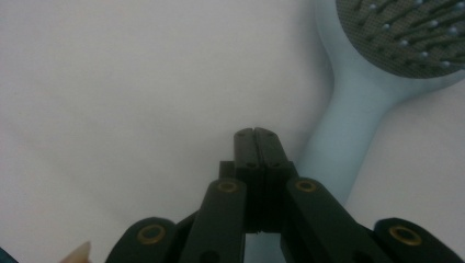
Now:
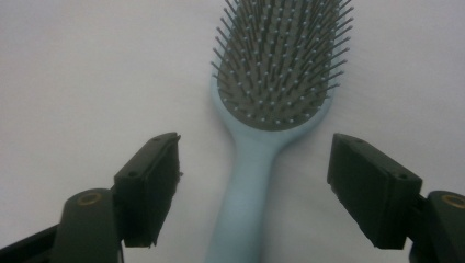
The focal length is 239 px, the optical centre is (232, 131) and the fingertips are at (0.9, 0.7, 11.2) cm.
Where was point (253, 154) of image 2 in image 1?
[364, 102]
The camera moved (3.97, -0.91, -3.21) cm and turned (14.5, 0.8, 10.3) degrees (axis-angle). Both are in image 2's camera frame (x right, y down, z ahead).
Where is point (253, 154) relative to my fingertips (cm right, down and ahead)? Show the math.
Same point in image 1: (364, 102)
Lens distortion: small
Corrected for the turn = (364, 102) rotated by (-14.5, -0.8, -10.3) degrees = (357, 140)
Shift in x = 357 - 253 = 104 px
Pixels from centre = 357 - 232 = 125 px
Depth = (focal length * move right - pixels from centre * move ahead) / shift = (239 * 3.97 - 125 * (-3.21)) / 104 = (948.83 - (-401.25)) / 104 = 1350.08 / 104 = 13.0 cm
Right of the camera = (x - centre x) * depth / focal length = (253 - 232) * 13.0 / 239 = 1.1 cm
Down from the camera = (y - centre y) * depth / focal length = (154 - 131) * 13.0 / 239 = 1.3 cm
Offset = (right, down, depth) - fingertips = (1.1, 1.3, 13.0) - (0.9, 0.7, 11.2) = (0.2, 0.6, 1.8) cm
Would closing now pinch that exact spot? maybe
